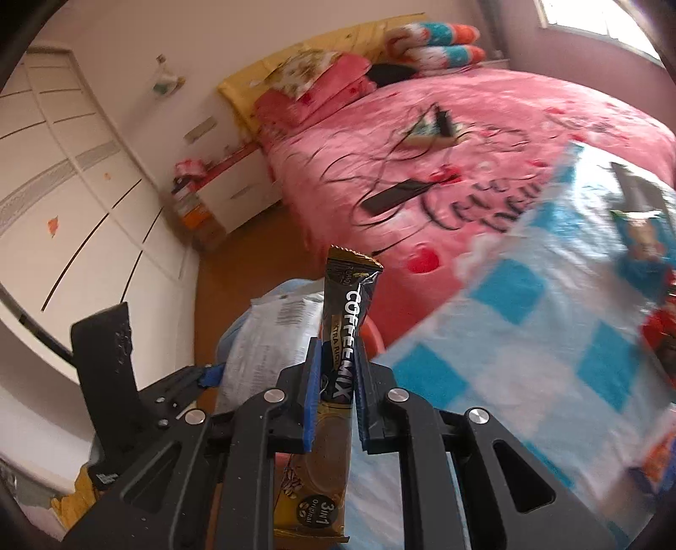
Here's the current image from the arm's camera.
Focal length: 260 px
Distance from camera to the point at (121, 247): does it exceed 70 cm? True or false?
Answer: true
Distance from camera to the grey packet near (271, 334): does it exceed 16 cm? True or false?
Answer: true
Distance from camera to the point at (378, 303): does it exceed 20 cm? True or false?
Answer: true
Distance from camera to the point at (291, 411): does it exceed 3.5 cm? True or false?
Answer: true
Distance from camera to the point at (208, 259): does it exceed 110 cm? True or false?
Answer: true
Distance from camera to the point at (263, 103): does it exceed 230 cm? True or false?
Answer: false
